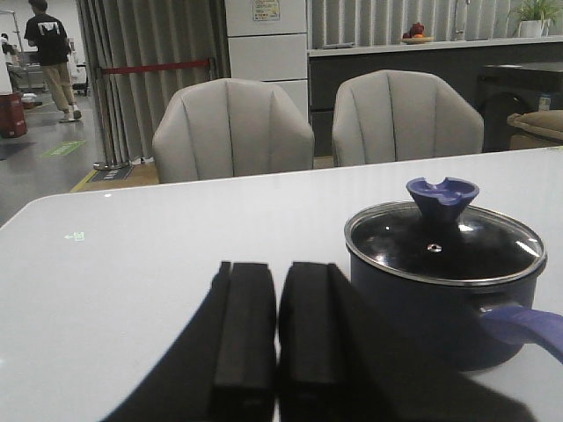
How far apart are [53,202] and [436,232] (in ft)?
2.318

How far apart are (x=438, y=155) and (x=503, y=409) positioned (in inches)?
56.38

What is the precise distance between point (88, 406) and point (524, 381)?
13.63 inches

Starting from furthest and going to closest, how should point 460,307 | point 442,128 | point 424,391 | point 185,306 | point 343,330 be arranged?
point 442,128 > point 185,306 > point 460,307 > point 343,330 > point 424,391

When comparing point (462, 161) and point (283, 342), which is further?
point (462, 161)

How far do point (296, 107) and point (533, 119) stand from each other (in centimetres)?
105.4

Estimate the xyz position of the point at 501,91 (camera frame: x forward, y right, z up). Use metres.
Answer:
(2.176, 1.099, 0.498)

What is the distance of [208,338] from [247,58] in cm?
326.0

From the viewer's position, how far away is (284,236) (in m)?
0.629

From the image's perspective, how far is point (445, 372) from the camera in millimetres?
76

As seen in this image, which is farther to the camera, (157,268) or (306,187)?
(306,187)

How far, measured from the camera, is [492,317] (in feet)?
0.983

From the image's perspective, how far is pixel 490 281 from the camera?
322 mm

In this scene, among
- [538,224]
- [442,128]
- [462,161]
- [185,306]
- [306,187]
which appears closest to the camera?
[185,306]

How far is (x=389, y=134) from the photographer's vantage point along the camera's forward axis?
1.429 metres

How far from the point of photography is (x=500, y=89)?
2.186m

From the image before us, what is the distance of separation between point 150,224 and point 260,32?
8.886 ft

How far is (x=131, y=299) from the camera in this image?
1.603 feet

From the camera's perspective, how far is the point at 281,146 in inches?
52.97

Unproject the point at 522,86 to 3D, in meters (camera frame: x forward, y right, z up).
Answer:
(2.050, 1.134, 0.494)

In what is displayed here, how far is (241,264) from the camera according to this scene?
0.354 feet

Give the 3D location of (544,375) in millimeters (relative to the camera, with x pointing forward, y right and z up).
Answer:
(350, 212, -149)

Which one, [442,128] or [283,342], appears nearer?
[283,342]
